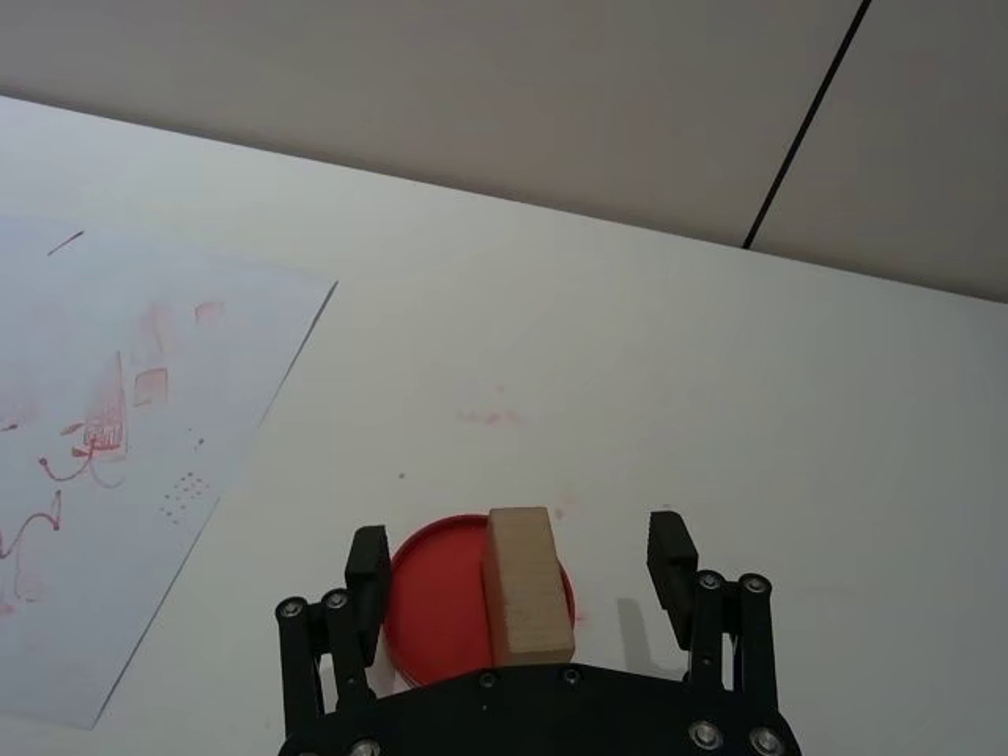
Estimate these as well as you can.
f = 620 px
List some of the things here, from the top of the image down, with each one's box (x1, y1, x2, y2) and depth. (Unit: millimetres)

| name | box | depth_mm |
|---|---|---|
| white paper sheet | [0, 217, 334, 726] | 261 |
| red round lid | [384, 515, 493, 685] | 210 |

